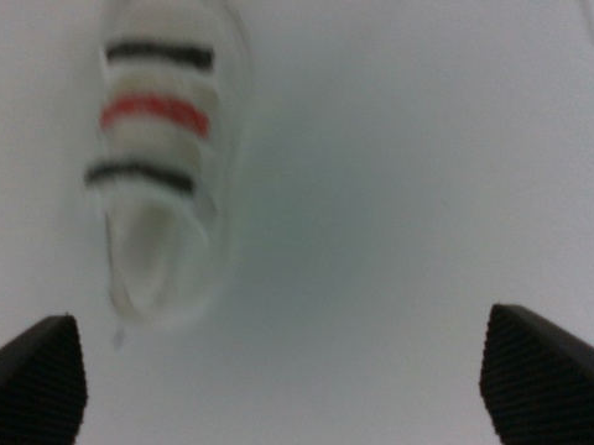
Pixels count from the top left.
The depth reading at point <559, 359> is 9.5 cm.
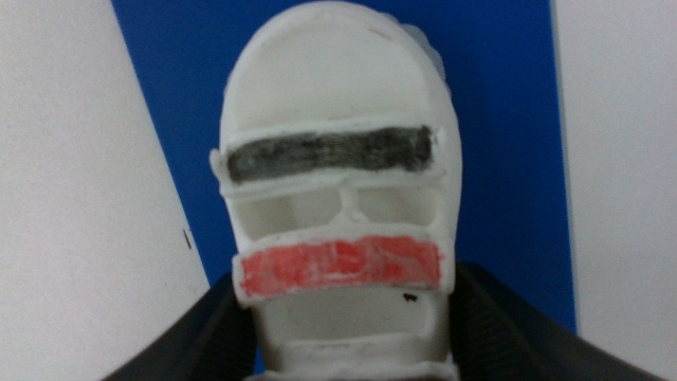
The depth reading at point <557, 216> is 13.0 cm.
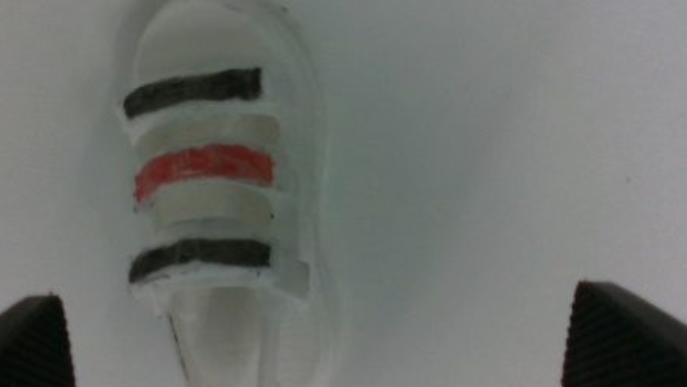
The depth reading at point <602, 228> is 19.8 cm.
